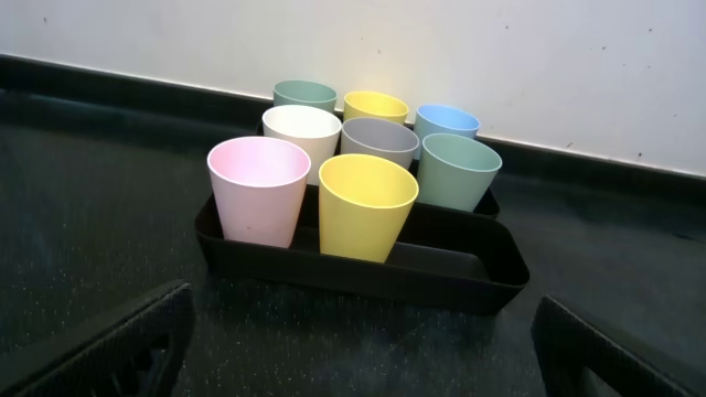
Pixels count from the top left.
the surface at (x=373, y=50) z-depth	44cm.
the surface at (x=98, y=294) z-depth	25cm.
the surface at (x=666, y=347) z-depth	29cm.
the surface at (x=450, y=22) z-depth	42cm.
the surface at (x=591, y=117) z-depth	46cm.
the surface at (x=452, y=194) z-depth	33cm.
